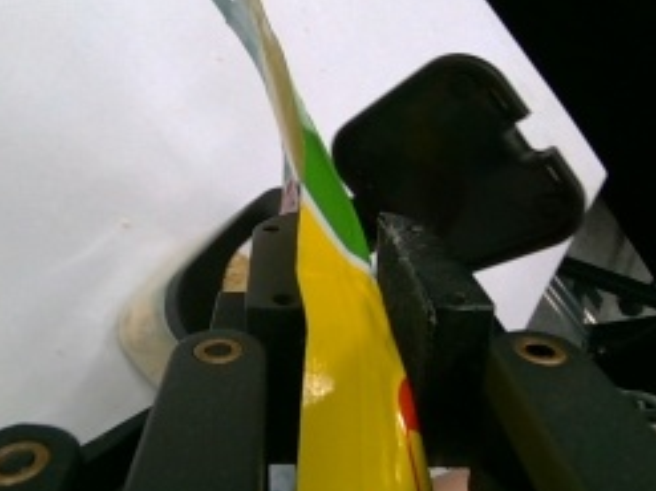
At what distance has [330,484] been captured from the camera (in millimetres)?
65

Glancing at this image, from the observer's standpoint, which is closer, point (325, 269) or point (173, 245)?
point (325, 269)

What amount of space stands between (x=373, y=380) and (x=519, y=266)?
36.2cm

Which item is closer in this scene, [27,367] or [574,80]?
[27,367]

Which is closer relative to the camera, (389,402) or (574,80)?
(389,402)

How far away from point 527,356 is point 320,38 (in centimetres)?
32.0

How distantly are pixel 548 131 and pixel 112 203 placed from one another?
13.99 inches

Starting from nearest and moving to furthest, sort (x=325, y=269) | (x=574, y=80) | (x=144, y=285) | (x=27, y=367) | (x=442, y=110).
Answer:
1. (x=325, y=269)
2. (x=442, y=110)
3. (x=27, y=367)
4. (x=144, y=285)
5. (x=574, y=80)

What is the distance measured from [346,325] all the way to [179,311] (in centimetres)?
11.7

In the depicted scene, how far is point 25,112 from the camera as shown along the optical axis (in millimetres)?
249

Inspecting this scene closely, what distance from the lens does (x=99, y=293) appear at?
0.818 ft

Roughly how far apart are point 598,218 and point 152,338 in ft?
5.303

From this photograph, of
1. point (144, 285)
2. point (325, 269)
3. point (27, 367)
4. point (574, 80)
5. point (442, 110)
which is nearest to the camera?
point (325, 269)

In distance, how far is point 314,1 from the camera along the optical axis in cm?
36.5

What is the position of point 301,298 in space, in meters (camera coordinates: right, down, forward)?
(-0.004, 0.008, 0.088)

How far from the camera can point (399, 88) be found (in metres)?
0.192

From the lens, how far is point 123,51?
0.929 feet

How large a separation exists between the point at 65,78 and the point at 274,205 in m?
0.131

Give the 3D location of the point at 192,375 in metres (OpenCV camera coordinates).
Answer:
(-0.017, 0.016, 0.069)

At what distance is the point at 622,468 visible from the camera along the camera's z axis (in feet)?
0.186

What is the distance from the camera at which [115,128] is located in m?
0.271

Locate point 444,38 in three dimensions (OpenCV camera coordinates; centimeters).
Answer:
(8.4, -15.0, 42.8)

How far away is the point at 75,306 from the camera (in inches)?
9.53
